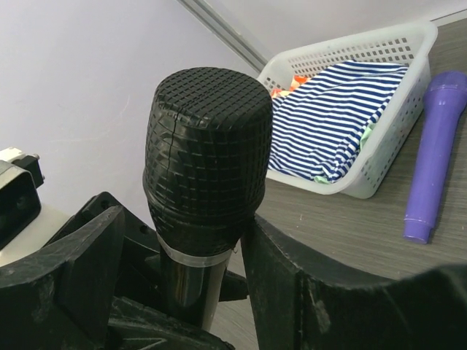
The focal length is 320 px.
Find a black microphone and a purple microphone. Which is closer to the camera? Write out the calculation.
Black microphone: at (211, 113), depth ≈ 8.7 cm
Purple microphone: at (447, 94), depth ≈ 40.0 cm
Comparison: 8.7 < 40.0
Closer to the camera: black microphone
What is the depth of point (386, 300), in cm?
4.4
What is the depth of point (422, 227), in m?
0.366
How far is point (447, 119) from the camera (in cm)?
39.4
